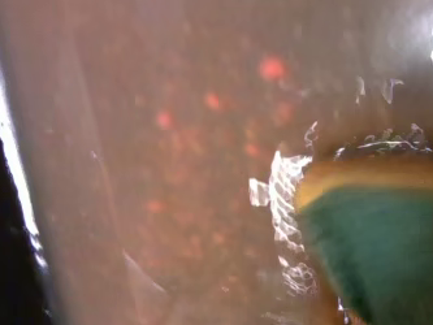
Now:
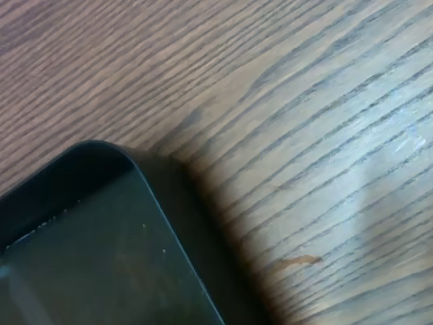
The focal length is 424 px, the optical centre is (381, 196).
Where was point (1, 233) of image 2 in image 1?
out of view
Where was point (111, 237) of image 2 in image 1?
out of view
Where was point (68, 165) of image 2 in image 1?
out of view
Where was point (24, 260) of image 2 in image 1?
out of view
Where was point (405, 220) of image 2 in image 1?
out of view
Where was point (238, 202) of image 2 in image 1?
out of view
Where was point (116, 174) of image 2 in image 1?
out of view
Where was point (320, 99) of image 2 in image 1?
out of view
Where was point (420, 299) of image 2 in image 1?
out of view
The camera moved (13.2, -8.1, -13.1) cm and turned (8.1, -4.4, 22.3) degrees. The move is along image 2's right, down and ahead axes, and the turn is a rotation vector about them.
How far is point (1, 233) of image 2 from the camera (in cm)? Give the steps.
Same point in image 1: out of view, so can't triangulate
Depth by eye ≈ 21.9 cm
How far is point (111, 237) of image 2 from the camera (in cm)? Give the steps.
Same point in image 1: out of view, so can't triangulate
Depth by eye ≈ 22.7 cm
